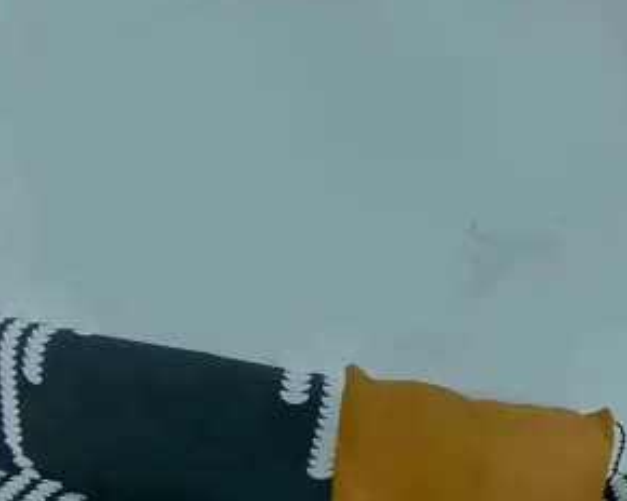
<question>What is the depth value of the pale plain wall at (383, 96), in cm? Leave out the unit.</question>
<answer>48.4</answer>
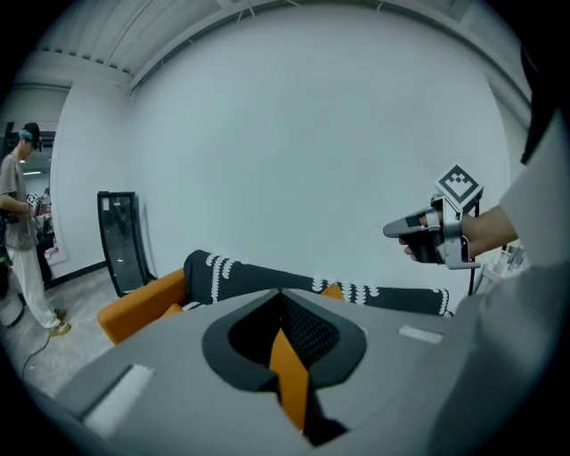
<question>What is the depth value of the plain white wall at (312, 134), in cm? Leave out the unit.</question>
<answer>51.6</answer>
